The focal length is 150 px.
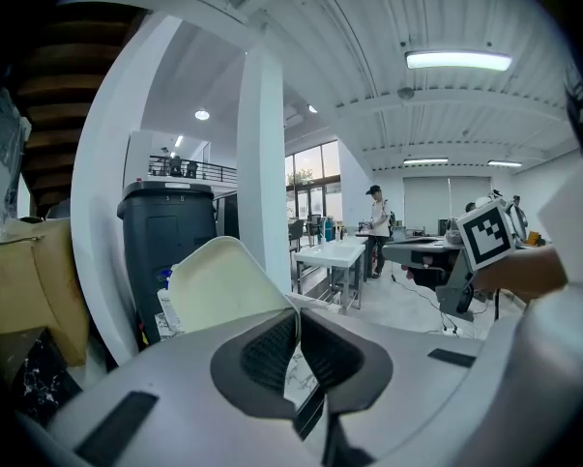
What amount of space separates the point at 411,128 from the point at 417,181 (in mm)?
2727

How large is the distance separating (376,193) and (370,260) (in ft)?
3.972

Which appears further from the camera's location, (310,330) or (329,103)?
(329,103)

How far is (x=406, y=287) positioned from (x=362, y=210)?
11.750ft

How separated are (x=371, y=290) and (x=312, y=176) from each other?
507.8 cm

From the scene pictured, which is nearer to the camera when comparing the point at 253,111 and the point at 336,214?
the point at 253,111

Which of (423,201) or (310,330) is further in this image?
(423,201)

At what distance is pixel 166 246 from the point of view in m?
0.631

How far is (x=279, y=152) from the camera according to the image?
2.769 ft

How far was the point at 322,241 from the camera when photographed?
1542 millimetres

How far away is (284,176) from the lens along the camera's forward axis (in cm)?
89.3

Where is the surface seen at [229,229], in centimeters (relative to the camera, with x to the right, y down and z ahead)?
(-51.0, -3.2, 115.4)

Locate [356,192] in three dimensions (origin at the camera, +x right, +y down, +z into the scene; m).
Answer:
(2.349, -1.485, 4.949)

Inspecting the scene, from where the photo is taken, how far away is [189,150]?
4.580 m

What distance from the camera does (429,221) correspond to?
3798 mm

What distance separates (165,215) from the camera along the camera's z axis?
2.061 ft

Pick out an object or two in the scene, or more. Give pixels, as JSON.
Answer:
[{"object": "soap dish", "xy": [223, 280]}]

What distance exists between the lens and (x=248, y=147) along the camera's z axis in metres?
0.778
